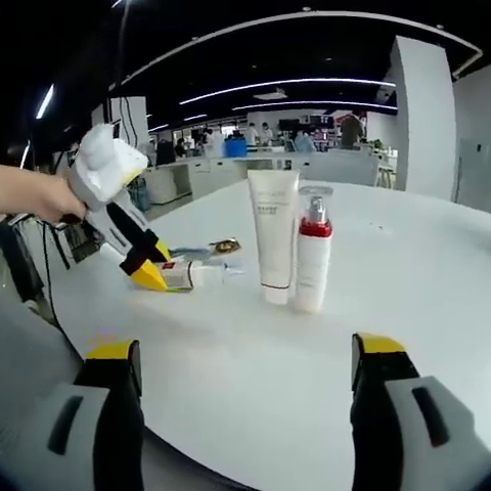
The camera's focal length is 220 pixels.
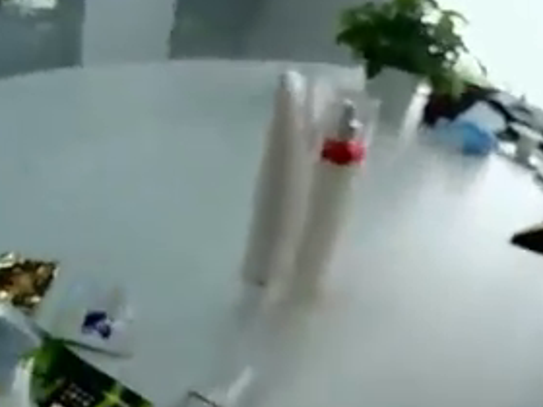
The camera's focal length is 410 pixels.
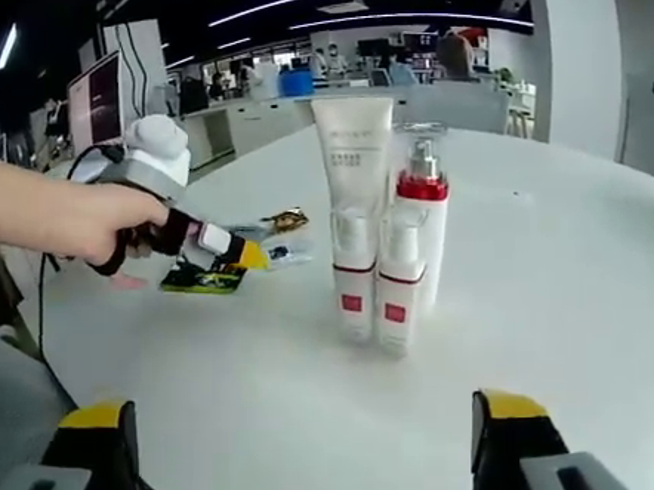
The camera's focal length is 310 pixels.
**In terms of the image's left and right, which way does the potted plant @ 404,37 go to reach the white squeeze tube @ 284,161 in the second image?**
left

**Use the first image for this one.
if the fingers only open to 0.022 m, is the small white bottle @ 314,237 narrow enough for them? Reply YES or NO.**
NO

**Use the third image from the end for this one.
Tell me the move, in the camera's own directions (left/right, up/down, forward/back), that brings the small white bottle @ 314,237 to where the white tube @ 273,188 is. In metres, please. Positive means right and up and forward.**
-0.044, 0.056, 0.010

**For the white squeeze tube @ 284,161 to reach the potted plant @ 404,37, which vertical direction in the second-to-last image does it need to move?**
up

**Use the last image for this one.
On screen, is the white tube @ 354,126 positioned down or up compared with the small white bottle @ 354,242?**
up

